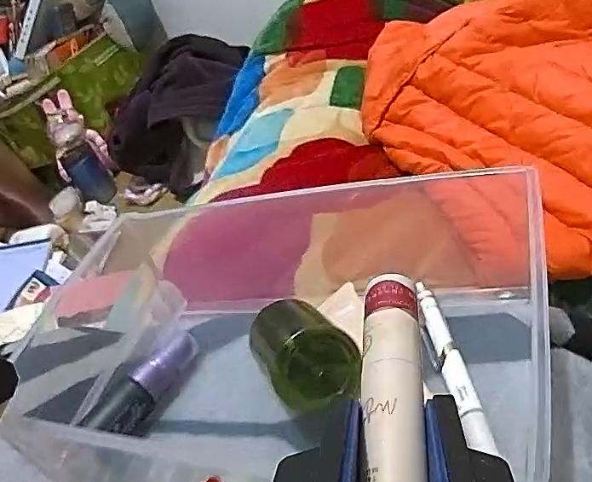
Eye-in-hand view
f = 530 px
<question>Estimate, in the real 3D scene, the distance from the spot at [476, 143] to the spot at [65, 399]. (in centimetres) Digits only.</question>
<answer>38.4</answer>
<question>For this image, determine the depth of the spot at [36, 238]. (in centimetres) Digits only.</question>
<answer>94.3</answer>
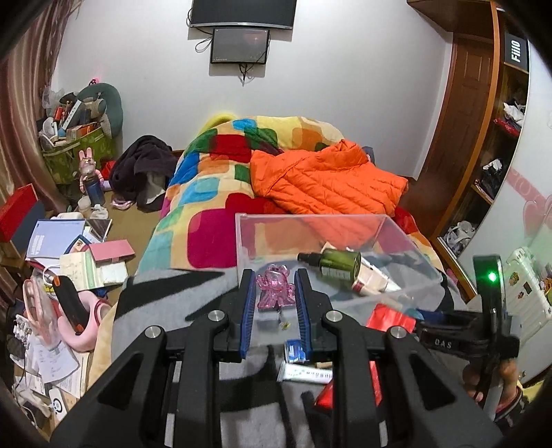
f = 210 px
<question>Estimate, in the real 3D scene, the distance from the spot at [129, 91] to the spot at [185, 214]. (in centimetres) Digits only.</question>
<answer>148.4</answer>
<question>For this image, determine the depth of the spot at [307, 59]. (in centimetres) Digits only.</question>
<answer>125.3</answer>
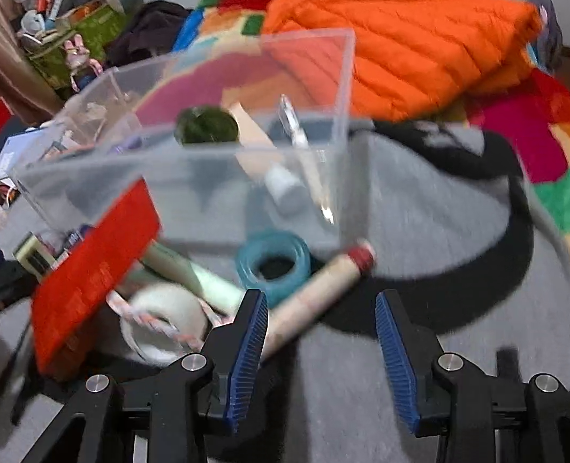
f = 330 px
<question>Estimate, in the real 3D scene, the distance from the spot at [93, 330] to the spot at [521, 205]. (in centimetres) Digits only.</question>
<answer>27.7</answer>
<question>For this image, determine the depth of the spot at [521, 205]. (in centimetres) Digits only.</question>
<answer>16.8</answer>
